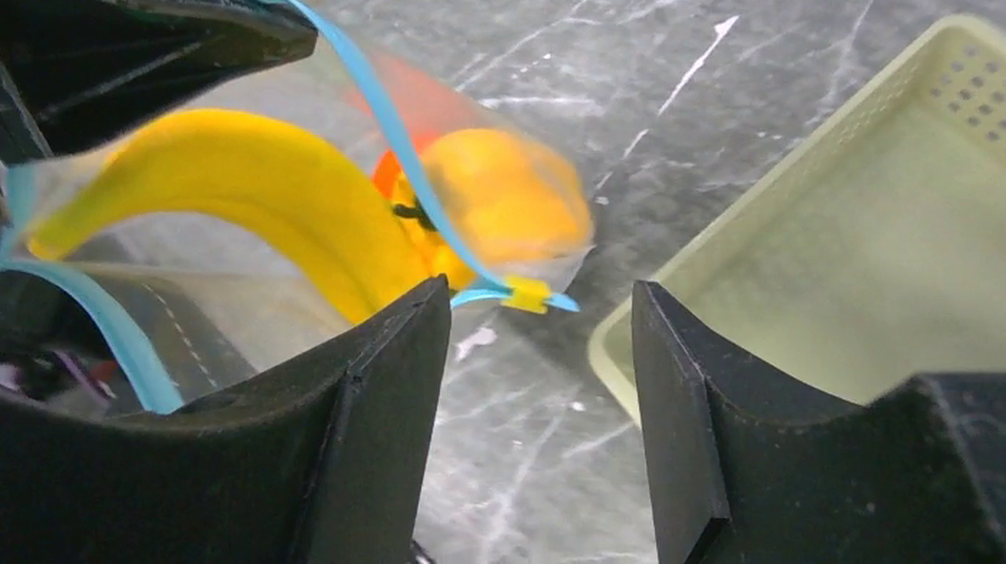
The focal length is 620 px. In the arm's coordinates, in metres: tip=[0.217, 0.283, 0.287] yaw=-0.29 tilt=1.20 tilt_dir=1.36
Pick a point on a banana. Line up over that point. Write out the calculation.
Banana: pixel (197, 145)
Spot straight below the gripper: (642, 378)
Error right in the image: about -0.112 m
Error up in the image: about 0.053 m
Image right, in the arm's axes = (cos(yaw), sin(yaw)) = (cos(-0.29), sin(-0.29)) = (0.958, -0.286)
Image up, in the arm's axes = (-sin(yaw), cos(yaw)) = (0.286, 0.958)
Move = error right * image right + error up * image up = -0.112 * (0.958, -0.286) + 0.053 * (0.286, 0.958) = (-0.092, 0.083) m
New position = tip + move = (0.217, 0.283) + (-0.092, 0.083) = (0.125, 0.366) m
Distance to move = sqrt((-0.092)^2 + 0.083^2) = 0.124 m
Lined up before moving (within 0.02 m)? 0.124 >= 0.02, so no
